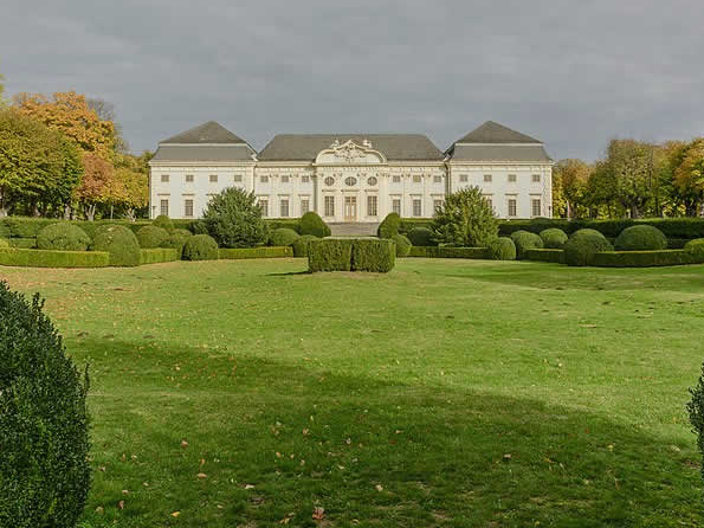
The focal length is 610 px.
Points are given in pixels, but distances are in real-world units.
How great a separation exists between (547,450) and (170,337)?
22.5ft

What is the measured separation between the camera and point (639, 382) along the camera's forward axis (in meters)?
7.21

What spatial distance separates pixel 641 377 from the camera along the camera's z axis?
24.6 feet

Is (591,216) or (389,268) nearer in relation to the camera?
(389,268)

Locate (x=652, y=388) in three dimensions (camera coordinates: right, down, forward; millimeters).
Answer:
(3388, 1407, 6932)

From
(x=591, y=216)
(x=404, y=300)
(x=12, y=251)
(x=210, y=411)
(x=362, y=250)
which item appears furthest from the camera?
(x=591, y=216)

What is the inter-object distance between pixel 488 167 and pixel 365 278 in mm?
51038

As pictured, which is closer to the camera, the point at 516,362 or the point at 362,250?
the point at 516,362

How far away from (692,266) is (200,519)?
2653 centimetres

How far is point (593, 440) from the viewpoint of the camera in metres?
5.24

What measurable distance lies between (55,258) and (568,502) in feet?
82.3

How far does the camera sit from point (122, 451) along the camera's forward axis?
4.93m

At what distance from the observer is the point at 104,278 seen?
21022 mm

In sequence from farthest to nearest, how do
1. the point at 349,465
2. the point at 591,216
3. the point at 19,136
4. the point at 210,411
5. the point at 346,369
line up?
the point at 591,216 > the point at 19,136 > the point at 346,369 > the point at 210,411 > the point at 349,465

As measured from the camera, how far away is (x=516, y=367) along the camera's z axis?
315 inches

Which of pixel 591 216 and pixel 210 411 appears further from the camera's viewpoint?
pixel 591 216

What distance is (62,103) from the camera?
50.8 m

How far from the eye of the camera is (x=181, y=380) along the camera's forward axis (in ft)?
24.4

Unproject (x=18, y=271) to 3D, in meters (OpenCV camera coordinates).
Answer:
(-12.02, 0.28, 22.07)

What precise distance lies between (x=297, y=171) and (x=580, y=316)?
58.8 meters

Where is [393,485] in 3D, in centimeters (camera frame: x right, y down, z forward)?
(29, 156, 433)

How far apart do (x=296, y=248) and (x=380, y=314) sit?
24.4 m

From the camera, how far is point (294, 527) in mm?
3730
